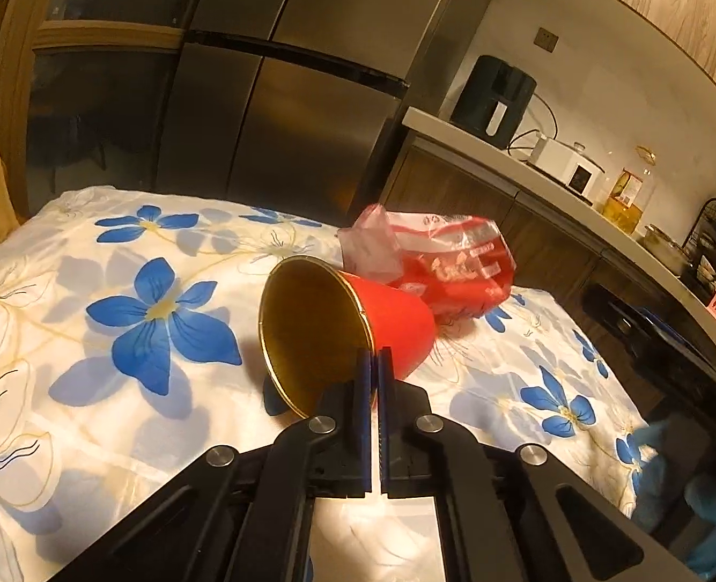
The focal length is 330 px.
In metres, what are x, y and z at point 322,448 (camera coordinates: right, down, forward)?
(-0.009, 0.040, 0.077)

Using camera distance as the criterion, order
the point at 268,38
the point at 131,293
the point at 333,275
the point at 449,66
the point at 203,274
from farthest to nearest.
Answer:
the point at 449,66 → the point at 268,38 → the point at 203,274 → the point at 131,293 → the point at 333,275

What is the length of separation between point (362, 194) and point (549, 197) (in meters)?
0.469

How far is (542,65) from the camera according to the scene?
937mm

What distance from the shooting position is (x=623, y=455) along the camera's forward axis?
8.38 inches

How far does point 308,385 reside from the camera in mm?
159

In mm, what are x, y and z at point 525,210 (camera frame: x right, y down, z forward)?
(422, -203, 746)

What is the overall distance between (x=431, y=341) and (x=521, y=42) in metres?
1.393

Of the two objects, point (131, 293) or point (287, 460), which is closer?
point (287, 460)

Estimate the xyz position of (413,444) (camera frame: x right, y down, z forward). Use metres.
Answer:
(0.014, 0.039, 0.078)

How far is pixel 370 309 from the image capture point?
0.133 metres

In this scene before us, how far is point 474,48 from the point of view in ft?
3.275

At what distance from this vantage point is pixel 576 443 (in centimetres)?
21.0

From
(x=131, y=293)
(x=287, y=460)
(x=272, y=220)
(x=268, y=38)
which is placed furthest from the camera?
(x=268, y=38)

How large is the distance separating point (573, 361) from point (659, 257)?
3.549 ft

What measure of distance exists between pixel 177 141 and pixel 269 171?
36.7 centimetres

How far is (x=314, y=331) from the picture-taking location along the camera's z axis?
6.60 inches

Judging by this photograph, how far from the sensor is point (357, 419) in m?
0.087

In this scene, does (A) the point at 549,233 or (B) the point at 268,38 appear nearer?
(B) the point at 268,38

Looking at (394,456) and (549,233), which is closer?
(394,456)

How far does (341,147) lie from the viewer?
2.297ft

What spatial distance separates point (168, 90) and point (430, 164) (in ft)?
2.882

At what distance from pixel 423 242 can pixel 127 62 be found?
1.034 metres
